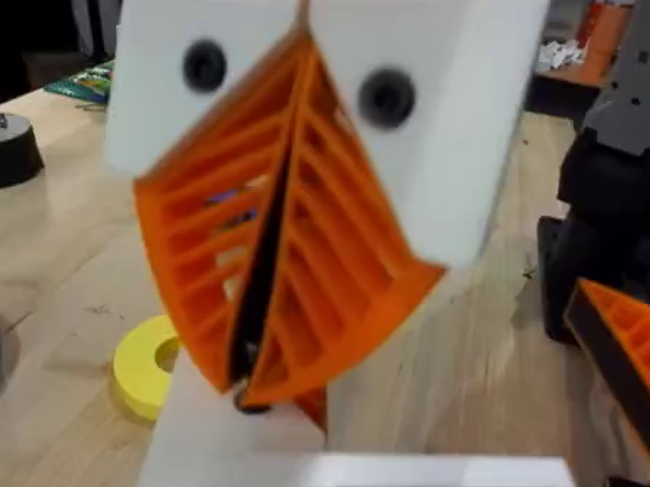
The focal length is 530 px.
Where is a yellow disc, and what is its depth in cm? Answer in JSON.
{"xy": [143, 380], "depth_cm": 33.8}
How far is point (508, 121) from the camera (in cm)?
10.9
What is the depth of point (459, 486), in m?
0.098
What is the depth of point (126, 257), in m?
0.467
